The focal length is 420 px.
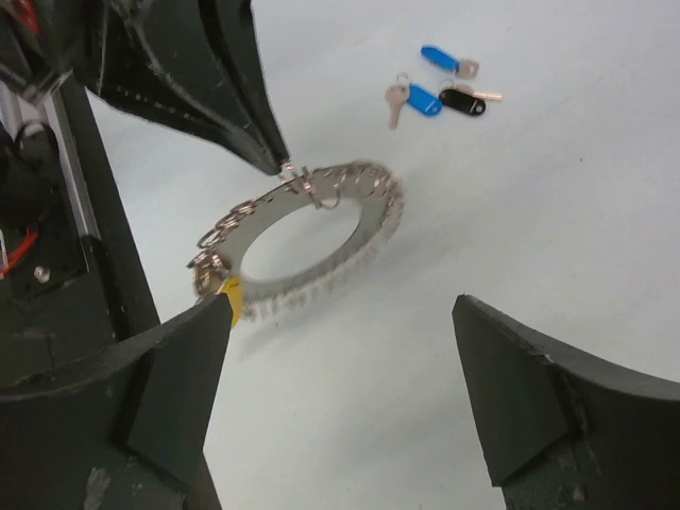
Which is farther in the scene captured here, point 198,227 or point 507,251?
point 198,227

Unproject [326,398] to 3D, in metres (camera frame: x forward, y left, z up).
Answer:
(0.331, 0.014, -0.113)

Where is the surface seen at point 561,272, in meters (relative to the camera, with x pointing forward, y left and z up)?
(0.342, -0.180, -0.013)

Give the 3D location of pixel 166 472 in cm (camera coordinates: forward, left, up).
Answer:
(9.7, 4.2, -5.1)

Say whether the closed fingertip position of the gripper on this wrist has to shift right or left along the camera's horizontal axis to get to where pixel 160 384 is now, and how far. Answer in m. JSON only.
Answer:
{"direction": "left", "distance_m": 0.041}

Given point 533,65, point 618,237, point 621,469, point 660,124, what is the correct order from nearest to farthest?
point 621,469 < point 618,237 < point 660,124 < point 533,65

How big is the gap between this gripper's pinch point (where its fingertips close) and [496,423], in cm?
6.4

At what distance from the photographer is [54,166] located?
0.45 meters

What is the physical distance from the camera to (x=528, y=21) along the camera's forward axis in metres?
0.44

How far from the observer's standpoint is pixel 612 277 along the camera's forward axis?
1.100 feet

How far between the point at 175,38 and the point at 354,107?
33.4 cm

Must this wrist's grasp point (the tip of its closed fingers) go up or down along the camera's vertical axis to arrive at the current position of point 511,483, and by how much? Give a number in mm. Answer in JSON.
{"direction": "down", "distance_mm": 39}

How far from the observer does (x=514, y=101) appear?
0.41m

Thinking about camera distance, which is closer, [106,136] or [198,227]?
[198,227]

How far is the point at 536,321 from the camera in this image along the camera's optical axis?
13.03 inches

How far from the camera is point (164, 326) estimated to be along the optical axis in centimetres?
11.0

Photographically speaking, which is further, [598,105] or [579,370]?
[598,105]

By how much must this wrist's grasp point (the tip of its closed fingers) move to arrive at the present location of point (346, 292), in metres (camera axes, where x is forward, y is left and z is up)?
(0.211, -0.003, -0.014)

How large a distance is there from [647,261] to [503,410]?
12.26 inches

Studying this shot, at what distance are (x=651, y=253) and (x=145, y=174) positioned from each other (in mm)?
483

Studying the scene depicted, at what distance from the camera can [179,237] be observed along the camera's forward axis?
0.41 m

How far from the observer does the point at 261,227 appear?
218 millimetres

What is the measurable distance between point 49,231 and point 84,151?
0.10 m

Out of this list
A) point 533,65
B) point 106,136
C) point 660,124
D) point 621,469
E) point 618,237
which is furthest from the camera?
point 106,136

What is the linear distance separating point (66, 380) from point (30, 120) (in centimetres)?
54.3

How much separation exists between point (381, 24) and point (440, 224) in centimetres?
25.8

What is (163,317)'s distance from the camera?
1.239 ft
